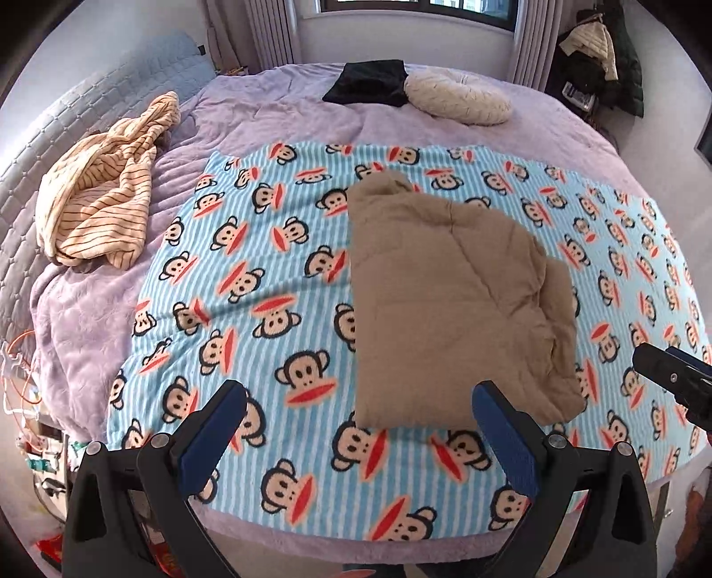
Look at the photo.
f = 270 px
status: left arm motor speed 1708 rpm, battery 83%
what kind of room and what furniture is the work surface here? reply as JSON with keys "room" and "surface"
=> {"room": "bedroom", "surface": "bed"}
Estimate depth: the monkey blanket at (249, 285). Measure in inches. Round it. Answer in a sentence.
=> I'd say 17 inches.
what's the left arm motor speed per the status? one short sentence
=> The left arm motor speed is 1708 rpm.
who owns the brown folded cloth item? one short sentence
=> I can't tell from the photo who owns it.
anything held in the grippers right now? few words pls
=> No, nothing held.
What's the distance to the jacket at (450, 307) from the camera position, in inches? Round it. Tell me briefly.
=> Depth: 11 inches.
